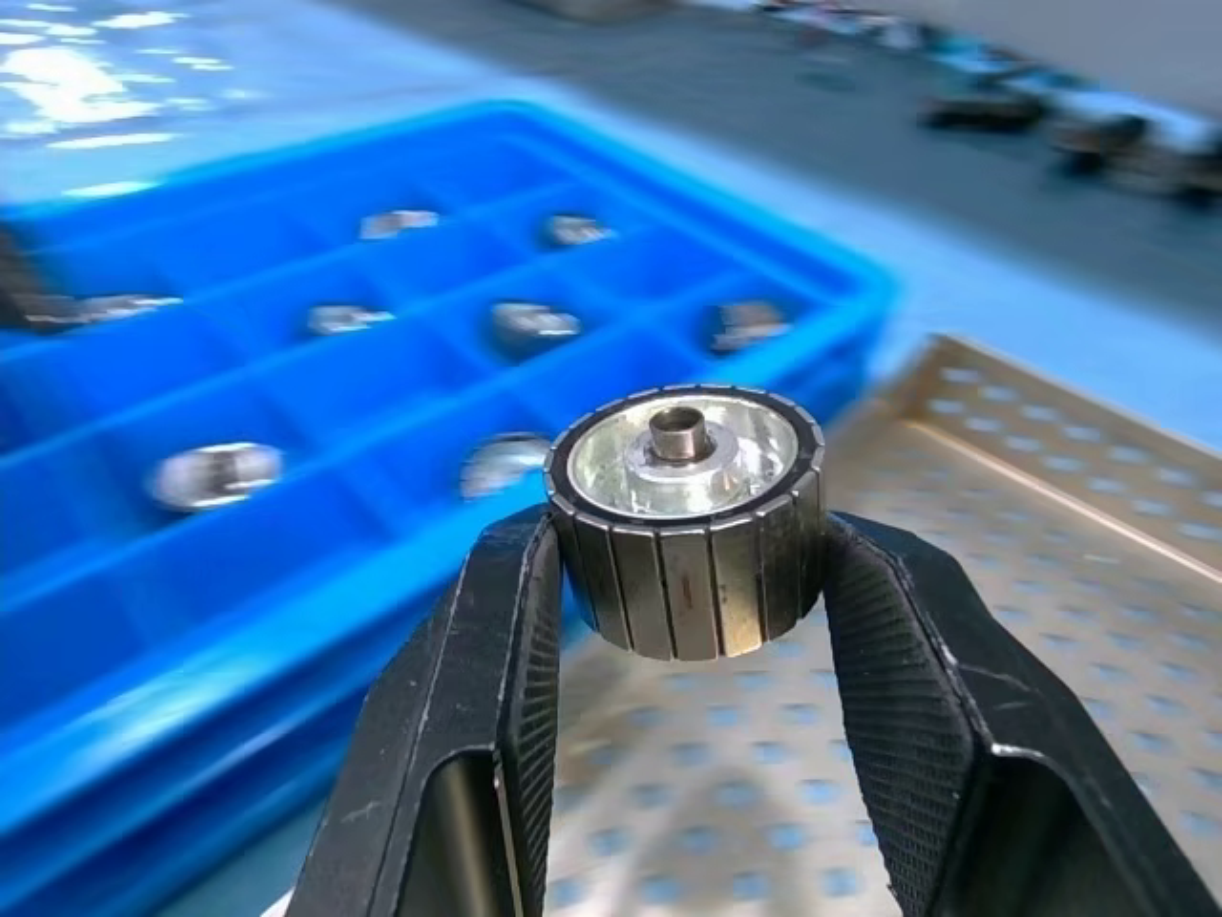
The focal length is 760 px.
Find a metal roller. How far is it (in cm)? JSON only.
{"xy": [684, 518], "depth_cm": 8.5}
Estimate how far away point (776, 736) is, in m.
0.19
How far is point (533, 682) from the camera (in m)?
0.07
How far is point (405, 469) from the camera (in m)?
0.21
